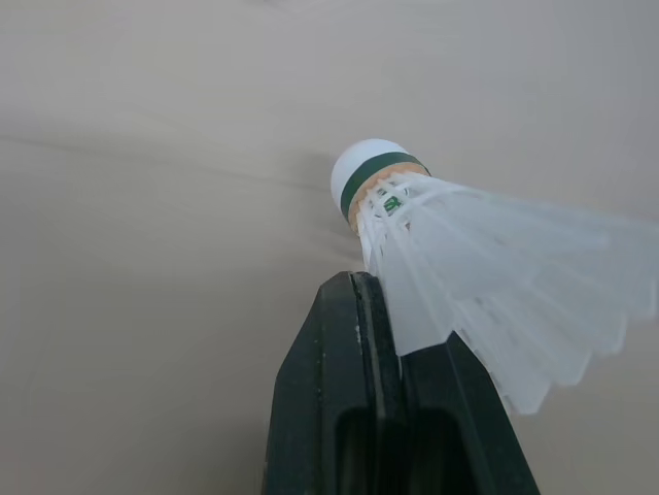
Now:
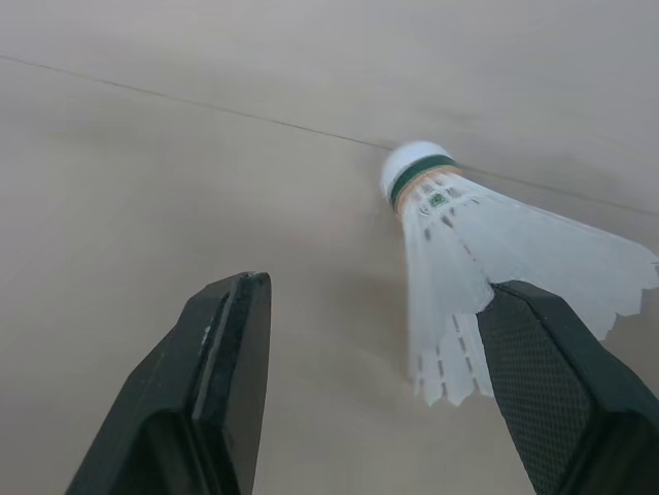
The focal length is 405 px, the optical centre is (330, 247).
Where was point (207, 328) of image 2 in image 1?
on the gripper
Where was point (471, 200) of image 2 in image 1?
moved
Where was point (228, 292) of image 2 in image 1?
on the gripper
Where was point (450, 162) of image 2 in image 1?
moved
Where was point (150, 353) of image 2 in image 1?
on the gripper
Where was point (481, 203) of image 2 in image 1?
moved
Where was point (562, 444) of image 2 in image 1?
on the gripper
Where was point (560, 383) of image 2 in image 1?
on the gripper
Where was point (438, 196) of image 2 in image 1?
moved
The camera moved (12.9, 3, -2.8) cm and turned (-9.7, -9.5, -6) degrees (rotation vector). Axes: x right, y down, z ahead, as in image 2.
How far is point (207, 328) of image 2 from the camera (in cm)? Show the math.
Match in image 1: it moves with the camera, so can't triangulate
Estimated depth ≈ 6.6 cm
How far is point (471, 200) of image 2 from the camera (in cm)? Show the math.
Match in image 1: it moved, so can't triangulate
Estimated depth ≈ 12.9 cm
